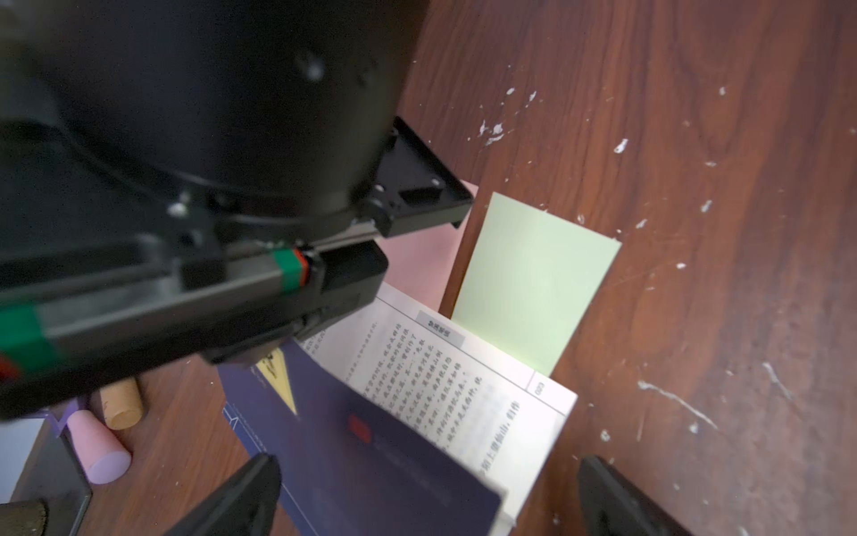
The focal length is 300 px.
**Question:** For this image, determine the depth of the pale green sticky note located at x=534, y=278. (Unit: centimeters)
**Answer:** about 14.4 cm

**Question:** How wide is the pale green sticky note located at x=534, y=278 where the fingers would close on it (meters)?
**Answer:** about 0.059 m

